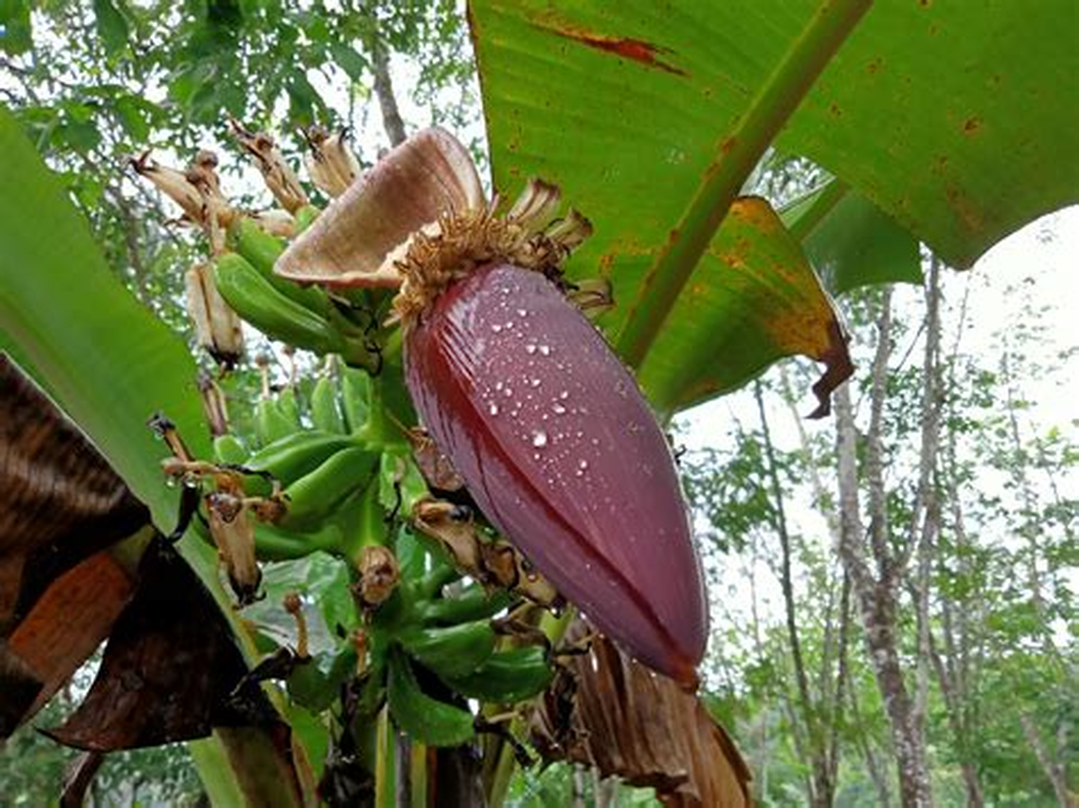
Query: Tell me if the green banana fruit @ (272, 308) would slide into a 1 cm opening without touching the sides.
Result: No.
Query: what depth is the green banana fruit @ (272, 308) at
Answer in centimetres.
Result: The distance between the lens and the green banana fruit @ (272, 308) is 91.1 cm.
